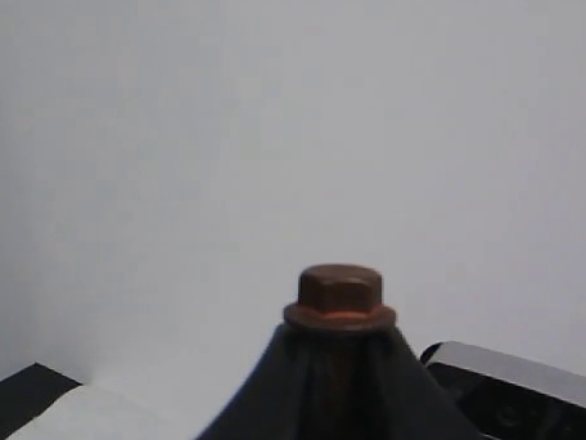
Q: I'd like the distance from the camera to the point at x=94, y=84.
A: 66.2 cm
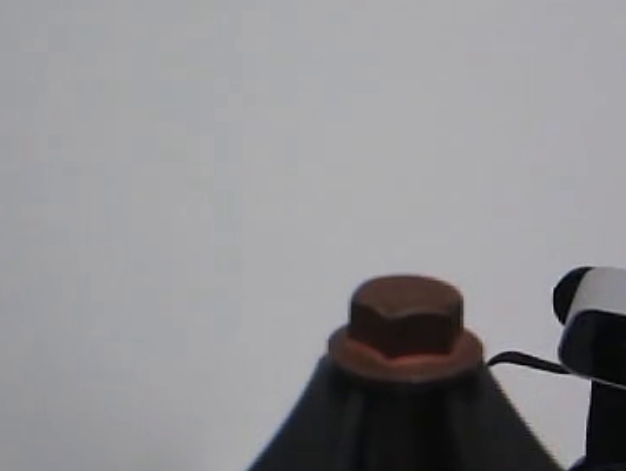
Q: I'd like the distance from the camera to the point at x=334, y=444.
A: 9.2 cm
